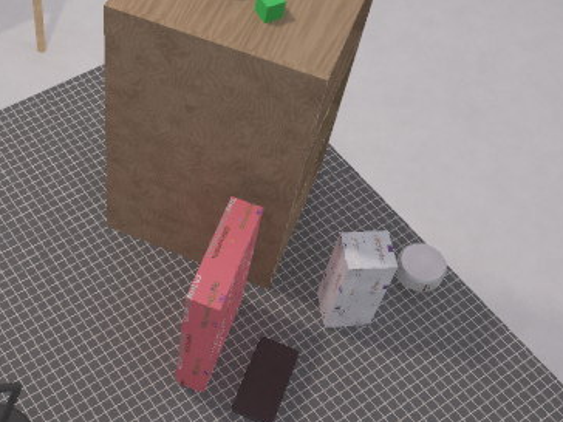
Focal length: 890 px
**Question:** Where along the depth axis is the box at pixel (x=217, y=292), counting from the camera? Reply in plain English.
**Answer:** Around 123 cm.

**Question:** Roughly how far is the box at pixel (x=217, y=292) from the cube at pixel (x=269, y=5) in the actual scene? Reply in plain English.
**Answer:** Estimated: 39 cm.

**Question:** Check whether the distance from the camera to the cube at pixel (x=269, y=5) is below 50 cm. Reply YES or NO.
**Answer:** NO

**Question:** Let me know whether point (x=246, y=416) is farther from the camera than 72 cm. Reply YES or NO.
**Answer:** YES

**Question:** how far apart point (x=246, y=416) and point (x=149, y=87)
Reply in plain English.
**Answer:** Best guess: 55 cm.

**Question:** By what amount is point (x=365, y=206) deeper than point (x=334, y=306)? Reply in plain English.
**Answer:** By about 22 cm.

